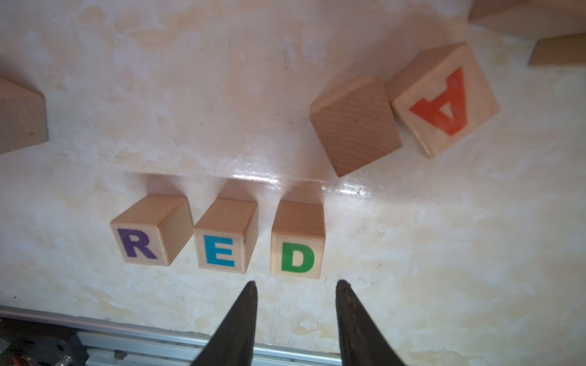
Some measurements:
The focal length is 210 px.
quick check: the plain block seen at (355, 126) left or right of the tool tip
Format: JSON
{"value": "right"}
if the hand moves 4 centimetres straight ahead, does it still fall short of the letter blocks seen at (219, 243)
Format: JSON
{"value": false}
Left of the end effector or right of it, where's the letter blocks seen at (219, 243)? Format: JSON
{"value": "left"}
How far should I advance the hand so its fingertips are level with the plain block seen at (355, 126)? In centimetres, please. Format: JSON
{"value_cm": 2}
